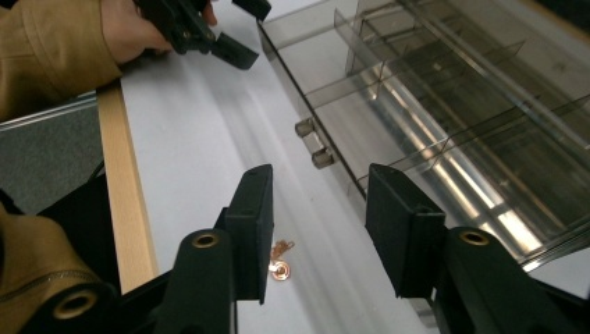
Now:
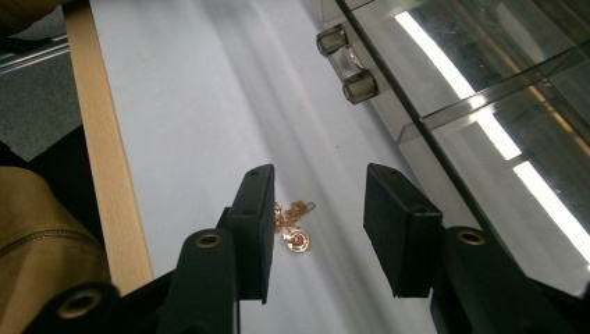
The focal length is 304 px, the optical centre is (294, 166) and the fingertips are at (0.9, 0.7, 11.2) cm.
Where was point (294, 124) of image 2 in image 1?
[279, 182]
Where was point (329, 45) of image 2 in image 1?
[302, 130]
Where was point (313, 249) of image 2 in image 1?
[293, 278]
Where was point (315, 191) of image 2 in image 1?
[294, 233]
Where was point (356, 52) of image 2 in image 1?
[320, 136]
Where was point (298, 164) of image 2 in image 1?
[282, 212]
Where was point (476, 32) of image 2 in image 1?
[400, 123]
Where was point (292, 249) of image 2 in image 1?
[276, 278]
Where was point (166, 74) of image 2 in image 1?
[180, 142]
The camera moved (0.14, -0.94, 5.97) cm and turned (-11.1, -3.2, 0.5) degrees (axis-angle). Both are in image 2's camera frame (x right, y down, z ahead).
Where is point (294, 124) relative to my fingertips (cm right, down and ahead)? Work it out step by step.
In image 1: (279, 182)
Lens distortion: small
With the camera's turn undone = (279, 182) rotated by (11.1, 3.2, -0.5) degrees = (296, 123)
Parallax in x = 296 - 294 = 2 px, too small to triangulate
Estimated depth ≈ 19.6 cm
Right of the camera = (x - centre x) × depth / focal length = (294 - 294) × 19.6 / 304 = 0.0 cm
Down from the camera = (y - centre y) × depth / focal length = (124 - 166) × 19.6 / 304 = -2.7 cm
From the fingertips = (right, down, depth) - fingertips = (0.0, -2.7, 19.6) - (0.9, 0.7, 11.2) = (-0.9, -3.4, 8.4) cm
Between the fingers? no
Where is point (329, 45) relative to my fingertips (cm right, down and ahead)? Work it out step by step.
In image 1: (302, 130)
Lens distortion: small
With the camera's turn undone = (302, 130) rotated by (11.1, 3.2, -0.5) degrees = (319, 68)
Parallax in y = 68 - 45 = 23 px
Pixels from centre = 68 - 166 = -98 px
Depth = (focal length × move down - pixels from centre × move ahead) / parallax = (304 × (-0.94) - (-98) × 5.97) / 23 = (-285.76 - (-585.06)) / 23 = 299.3 / 23 = 13.0 cm
Right of the camera = (x - centre x) × depth / focal length = (329 - 294) × 13.0 / 304 = 1.5 cm
Down from the camera = (y - centre y) × depth / focal length = (45 - 166) × 13.0 / 304 = -5.2 cm
From the fingertips = (right, down, depth) - fingertips = (1.5, -5.2, 13.0) - (0.9, 0.7, 11.2) = (0.6, -5.9, 1.8) cm
Between the fingers? no
